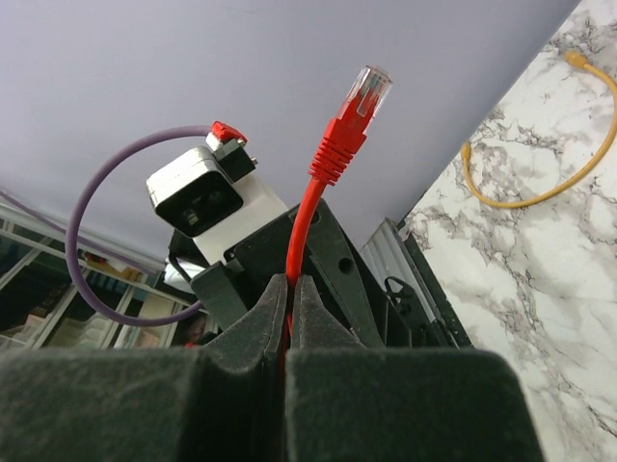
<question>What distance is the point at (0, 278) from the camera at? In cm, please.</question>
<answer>233.8</answer>
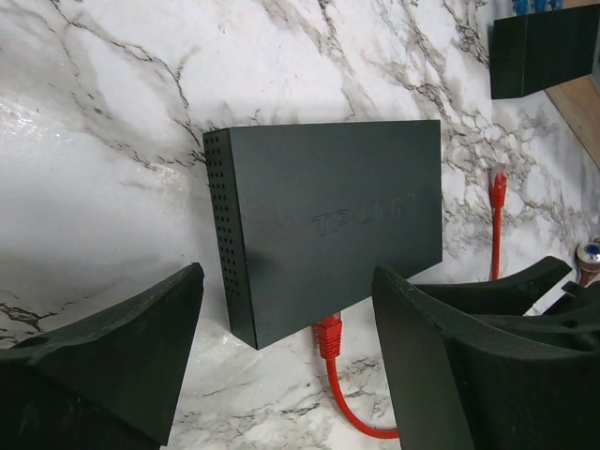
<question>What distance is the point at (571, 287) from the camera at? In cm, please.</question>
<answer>25.6</answer>
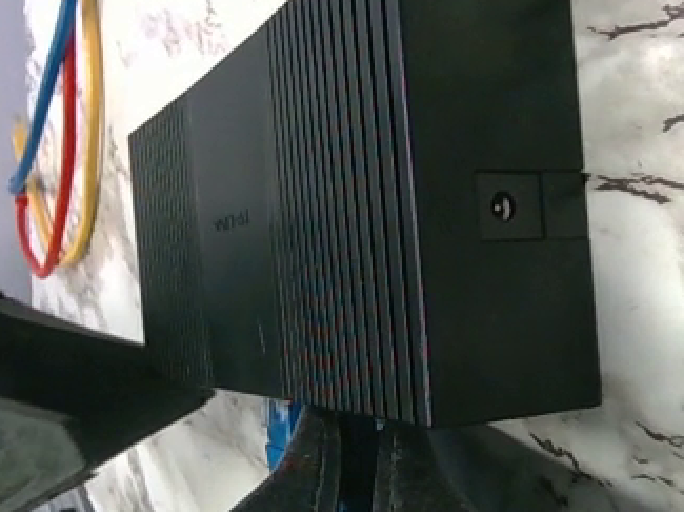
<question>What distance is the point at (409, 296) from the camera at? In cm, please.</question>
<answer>10.3</answer>
